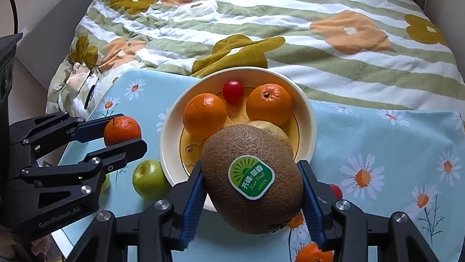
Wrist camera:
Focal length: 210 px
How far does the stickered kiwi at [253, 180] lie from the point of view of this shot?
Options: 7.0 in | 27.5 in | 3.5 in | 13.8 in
3.5 in
